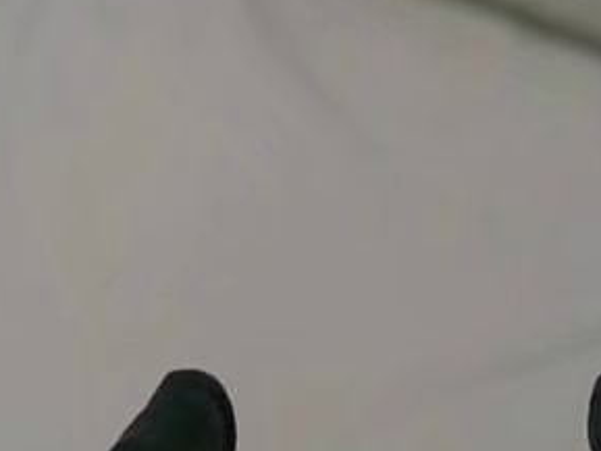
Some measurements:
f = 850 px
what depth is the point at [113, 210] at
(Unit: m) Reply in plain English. The range from the camera to the point at [113, 210] is 0.411 m.
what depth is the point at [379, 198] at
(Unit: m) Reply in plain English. The range from the camera to the point at [379, 198] is 0.387 m.
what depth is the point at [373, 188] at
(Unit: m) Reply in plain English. The range from the camera to the point at [373, 188] is 0.391 m.
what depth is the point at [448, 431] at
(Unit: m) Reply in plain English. The range from the camera to the point at [448, 431] is 0.321 m.
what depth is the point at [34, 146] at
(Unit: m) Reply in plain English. The range from the camera to the point at [34, 146] is 0.444 m.
